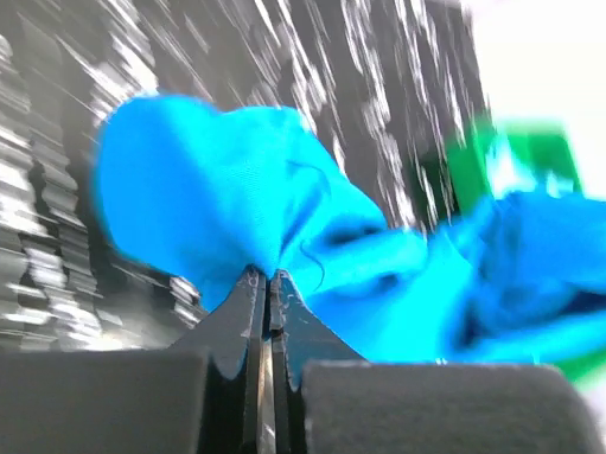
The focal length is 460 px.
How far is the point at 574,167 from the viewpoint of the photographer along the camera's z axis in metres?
0.742

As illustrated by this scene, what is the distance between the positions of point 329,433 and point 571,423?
0.055 feet

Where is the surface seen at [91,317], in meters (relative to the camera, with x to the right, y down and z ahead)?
(-0.177, 0.076, 0.378)

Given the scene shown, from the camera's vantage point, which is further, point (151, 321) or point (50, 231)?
point (151, 321)

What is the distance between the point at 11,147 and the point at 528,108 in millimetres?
769

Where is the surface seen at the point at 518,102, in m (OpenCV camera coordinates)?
(0.368, -0.214, 0.806)

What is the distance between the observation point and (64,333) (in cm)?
36.4

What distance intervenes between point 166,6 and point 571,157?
2.095ft

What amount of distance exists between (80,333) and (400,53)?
0.547 meters

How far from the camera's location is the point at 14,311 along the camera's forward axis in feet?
1.142

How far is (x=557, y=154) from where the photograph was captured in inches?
29.94

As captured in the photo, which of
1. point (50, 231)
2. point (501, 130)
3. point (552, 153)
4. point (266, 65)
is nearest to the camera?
point (50, 231)

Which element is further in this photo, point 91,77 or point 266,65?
point 266,65

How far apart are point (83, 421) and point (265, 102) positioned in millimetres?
511

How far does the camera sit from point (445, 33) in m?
0.730

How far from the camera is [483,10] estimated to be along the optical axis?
82.5cm

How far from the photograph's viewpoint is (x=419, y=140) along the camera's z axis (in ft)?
2.120

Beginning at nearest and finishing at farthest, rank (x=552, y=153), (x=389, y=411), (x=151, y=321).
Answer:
(x=389, y=411) → (x=151, y=321) → (x=552, y=153)

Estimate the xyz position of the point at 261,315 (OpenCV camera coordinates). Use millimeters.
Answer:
(-9, 20, 102)

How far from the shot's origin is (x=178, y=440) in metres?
0.033

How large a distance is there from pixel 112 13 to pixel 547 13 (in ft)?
2.187

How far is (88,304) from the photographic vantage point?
379 mm

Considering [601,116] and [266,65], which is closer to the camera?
[266,65]
